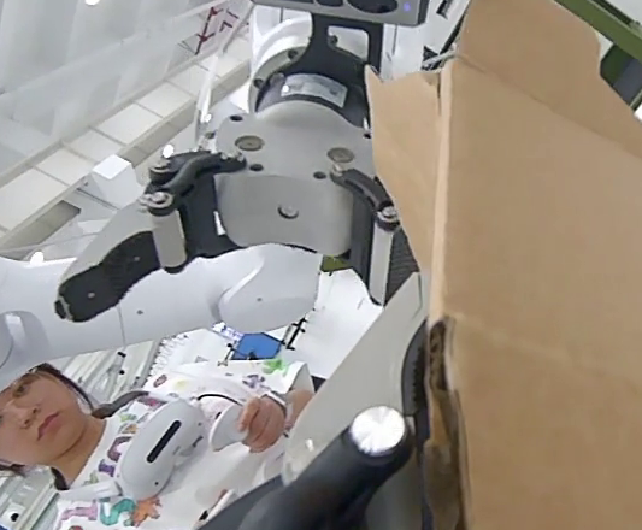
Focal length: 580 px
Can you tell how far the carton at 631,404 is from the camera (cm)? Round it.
6 cm
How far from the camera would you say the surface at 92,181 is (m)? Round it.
5.31 m
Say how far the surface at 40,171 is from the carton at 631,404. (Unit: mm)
5740 mm
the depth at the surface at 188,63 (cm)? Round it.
620 cm
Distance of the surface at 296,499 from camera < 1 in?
no
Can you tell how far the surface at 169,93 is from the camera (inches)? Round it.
233 in
